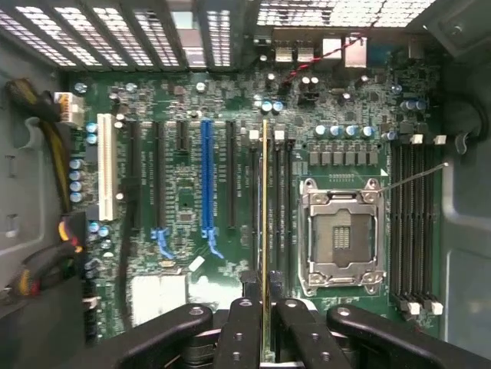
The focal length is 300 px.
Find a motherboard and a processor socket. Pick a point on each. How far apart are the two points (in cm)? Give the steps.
Motherboard: pixel (176, 223), depth ~ 26.0 cm
Processor socket: pixel (341, 231), depth ~ 26.4 cm
Offset in the image plane ~ 14.3 cm
Depth offset = 26.4 - 26.0 = 0.4 cm
Total distance = sqrt(offset in the image plane**2 + depth offset**2) = sqrt(14.3**2 + 0.4**2) = 14.3 cm
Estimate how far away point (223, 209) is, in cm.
26.1
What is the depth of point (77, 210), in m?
0.256
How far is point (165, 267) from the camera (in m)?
0.261
